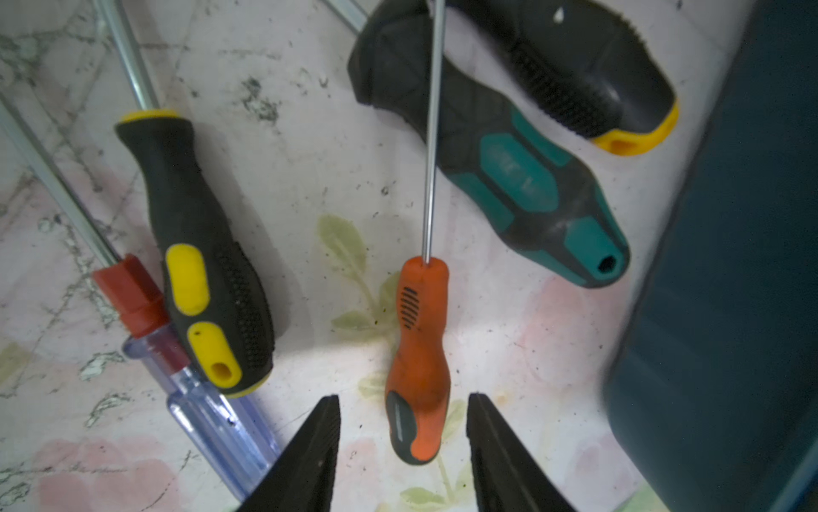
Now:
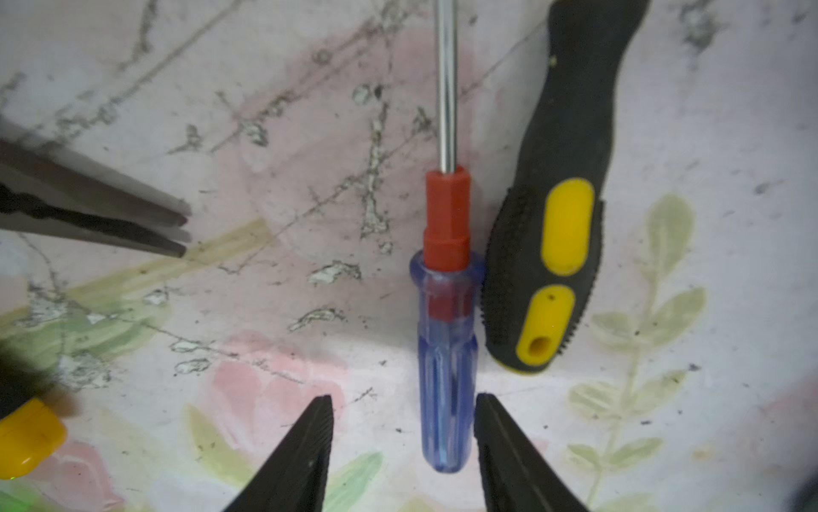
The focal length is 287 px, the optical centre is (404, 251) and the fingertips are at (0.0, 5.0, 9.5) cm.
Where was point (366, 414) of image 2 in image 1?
[199, 476]
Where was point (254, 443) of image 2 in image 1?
out of view
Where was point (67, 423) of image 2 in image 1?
out of view
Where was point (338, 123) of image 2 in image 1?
[37, 251]
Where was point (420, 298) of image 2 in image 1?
[146, 363]
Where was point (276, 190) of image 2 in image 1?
[14, 316]
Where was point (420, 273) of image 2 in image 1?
[128, 345]
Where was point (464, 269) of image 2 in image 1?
[160, 328]
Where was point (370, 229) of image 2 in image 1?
[110, 319]
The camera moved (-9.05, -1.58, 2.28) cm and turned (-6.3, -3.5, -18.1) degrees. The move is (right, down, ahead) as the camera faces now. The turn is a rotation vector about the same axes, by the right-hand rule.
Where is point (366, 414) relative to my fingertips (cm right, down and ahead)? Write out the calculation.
Same point in image 1: (199, 476)
Lens distortion: small
Without the rotation = (199, 476) rotated by (6.3, 3.5, 18.1) degrees = (188, 359)
Parallax in x = 188 - 366 = -178 px
Pixels from centre = 188 - 404 = -216 px
Depth = (focal length * move right - pixels from centre * move ahead) / parallax = (287 * (-9.05) - (-216) * 2.28) / (-178) = (-2597.35 - (-492.48)) / (-178) = -2104.87 / (-178) = 11.8 cm
Right of the camera: about -1.6 cm
Down from the camera: about 6.2 cm
Offset = (right, down, depth) - fingertips = (-1.6, 6.2, 11.8) - (0.0, 5.0, 9.5) = (-1.6, 1.2, 2.3) cm
Is that point where the fingertips would close? no
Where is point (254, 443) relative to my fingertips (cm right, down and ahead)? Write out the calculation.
Same point in image 1: out of view, so can't triangulate
Estimated depth: about 13.1 cm
Right of the camera: about -6.9 cm
Down from the camera: about 8.3 cm
Offset = (right, down, depth) - fingertips = (-6.9, 8.3, 13.1) - (0.0, 5.0, 9.5) = (-6.9, 3.3, 3.6) cm
Is that point where the fingertips would close? no
